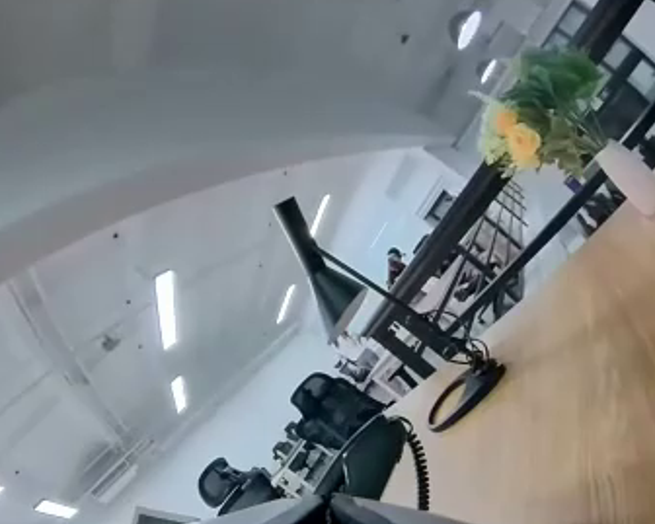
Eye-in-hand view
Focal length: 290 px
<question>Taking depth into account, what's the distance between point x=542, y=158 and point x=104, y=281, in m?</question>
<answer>about 3.469 m</answer>
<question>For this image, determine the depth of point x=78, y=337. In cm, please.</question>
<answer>about 253.9 cm</answer>
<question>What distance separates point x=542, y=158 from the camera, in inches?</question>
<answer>about 14.9 in</answer>
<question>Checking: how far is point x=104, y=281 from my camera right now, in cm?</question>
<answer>about 266.8 cm</answer>
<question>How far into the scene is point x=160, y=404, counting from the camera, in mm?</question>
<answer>about 4132 mm</answer>
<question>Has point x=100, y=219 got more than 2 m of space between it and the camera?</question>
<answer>no</answer>
